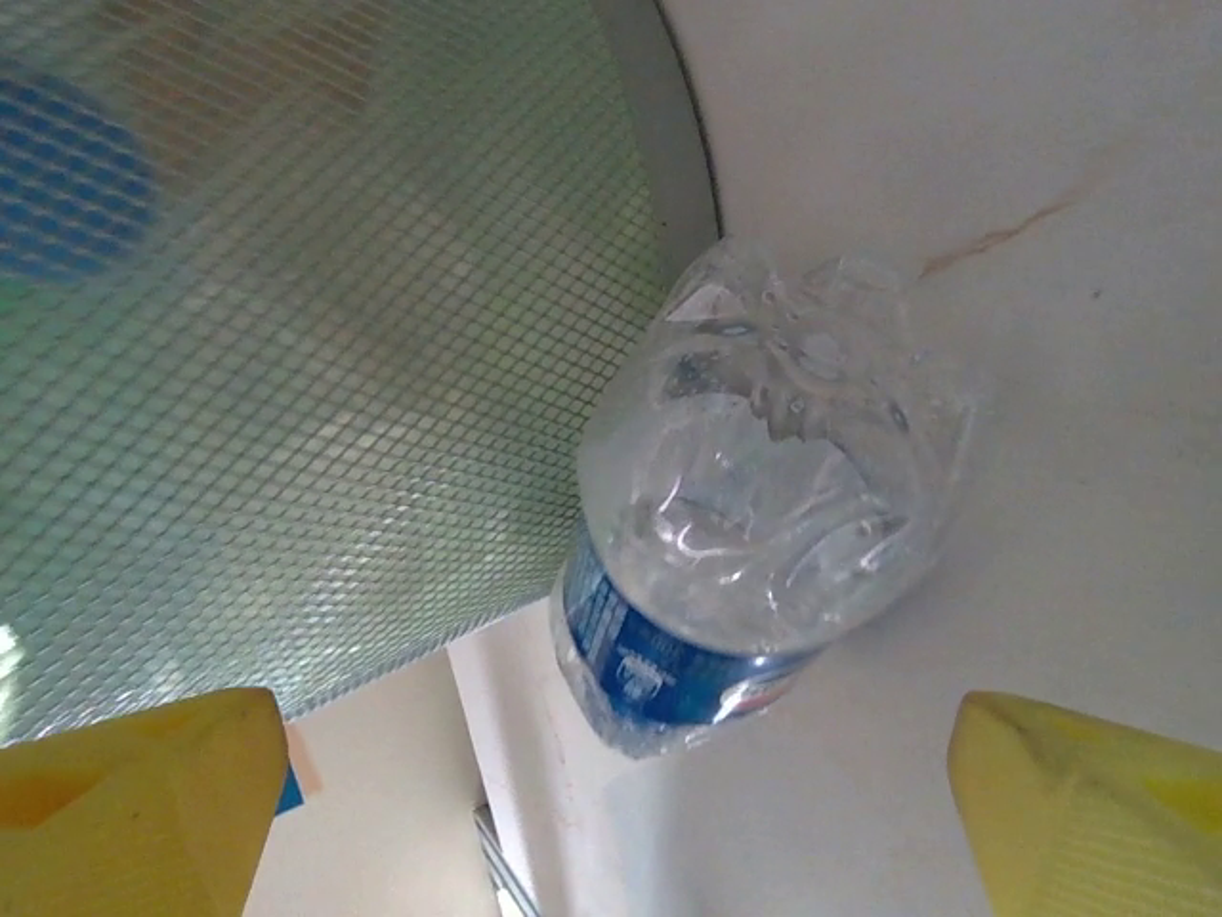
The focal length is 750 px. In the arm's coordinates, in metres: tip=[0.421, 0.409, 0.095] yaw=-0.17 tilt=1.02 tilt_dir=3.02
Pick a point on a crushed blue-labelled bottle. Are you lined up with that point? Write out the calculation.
Crushed blue-labelled bottle: at (774, 449)
Going straight down, the gripper lands at: (812, 633)
Gap right in the picture ≈ -0.007 m
Gap up in the picture ≈ 0.028 m
Picture right, in the arm's axes = (cos(yaw), sin(yaw)) = (cos(-0.17), sin(-0.17)) = (0.986, -0.169)
Picture up, in the arm's axes = (-sin(yaw), cos(yaw)) = (0.169, 0.986)
Move = gap right * picture right + gap up * picture up = -0.007 * (0.986, -0.169) + 0.028 * (0.169, 0.986) = (-0.002, 0.029) m
Target = tip + move = (0.421, 0.409) + (-0.002, 0.029) = (0.419, 0.438) m
Length of the move = sqrt((-0.002)^2 + 0.029^2) = 0.029 m
Lined up (within 0.02 m)? 0.029 >= 0.02, so no
